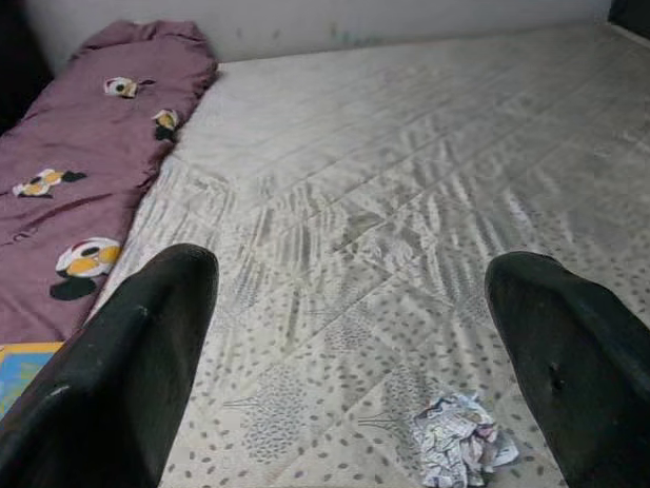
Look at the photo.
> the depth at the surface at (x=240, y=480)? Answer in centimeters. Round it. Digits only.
40
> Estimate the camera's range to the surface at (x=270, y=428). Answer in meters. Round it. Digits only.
0.43
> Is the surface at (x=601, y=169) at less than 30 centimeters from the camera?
no
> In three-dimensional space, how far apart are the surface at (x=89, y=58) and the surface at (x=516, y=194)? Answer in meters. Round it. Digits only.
1.27
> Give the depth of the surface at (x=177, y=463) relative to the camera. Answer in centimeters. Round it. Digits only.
42
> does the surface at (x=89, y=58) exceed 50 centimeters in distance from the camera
yes
